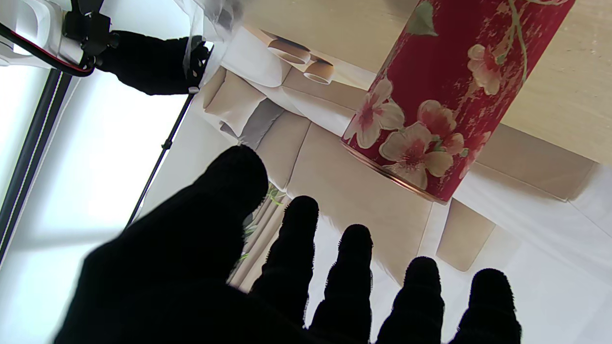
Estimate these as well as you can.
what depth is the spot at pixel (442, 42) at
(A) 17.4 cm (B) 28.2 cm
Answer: (A)
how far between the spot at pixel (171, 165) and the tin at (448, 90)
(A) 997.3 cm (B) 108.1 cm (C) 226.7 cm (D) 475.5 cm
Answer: (B)
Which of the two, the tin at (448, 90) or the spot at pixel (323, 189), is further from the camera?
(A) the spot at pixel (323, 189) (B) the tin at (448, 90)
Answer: (A)
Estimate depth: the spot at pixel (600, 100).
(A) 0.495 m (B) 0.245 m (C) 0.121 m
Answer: (B)
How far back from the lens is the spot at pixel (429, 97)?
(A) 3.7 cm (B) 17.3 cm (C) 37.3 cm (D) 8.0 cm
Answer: (B)
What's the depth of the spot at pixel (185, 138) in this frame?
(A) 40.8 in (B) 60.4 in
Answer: (A)
